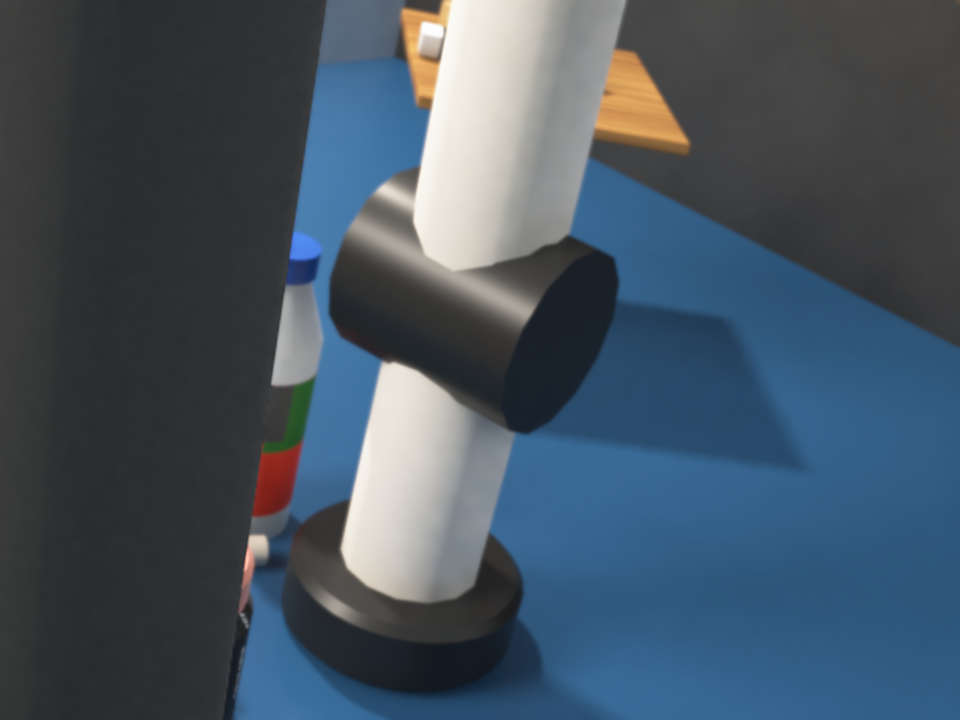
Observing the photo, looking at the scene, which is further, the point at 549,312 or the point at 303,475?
the point at 303,475

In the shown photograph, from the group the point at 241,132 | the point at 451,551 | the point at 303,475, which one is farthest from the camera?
the point at 303,475

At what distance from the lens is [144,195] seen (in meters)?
0.217

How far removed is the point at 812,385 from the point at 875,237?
19.4 cm

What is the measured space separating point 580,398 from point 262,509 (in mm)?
274

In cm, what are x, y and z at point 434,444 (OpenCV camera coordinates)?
(-1.9, 3.5, 64.1)

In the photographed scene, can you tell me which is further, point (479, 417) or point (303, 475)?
point (303, 475)

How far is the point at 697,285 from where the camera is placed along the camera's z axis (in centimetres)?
115.2

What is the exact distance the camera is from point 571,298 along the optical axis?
2.012 ft

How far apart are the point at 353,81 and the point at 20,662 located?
116.9 centimetres

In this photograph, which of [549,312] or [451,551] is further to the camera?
[451,551]

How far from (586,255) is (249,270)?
1.248 feet

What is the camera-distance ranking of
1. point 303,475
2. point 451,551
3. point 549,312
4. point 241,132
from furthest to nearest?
point 303,475 → point 451,551 → point 549,312 → point 241,132

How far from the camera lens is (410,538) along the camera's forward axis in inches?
26.10

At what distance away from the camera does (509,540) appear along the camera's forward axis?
800 millimetres

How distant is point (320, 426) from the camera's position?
33.75 inches

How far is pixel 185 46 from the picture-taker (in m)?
0.208

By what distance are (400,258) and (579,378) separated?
0.097 meters

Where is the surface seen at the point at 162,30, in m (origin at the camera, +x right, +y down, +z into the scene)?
(-0.042, -0.044, 0.205)

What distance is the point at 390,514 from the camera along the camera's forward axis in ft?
2.172

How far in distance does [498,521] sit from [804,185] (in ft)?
1.703

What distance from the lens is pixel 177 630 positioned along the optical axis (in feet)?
0.860

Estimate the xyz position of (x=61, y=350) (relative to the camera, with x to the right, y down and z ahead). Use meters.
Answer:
(-0.061, -0.001, 0.228)
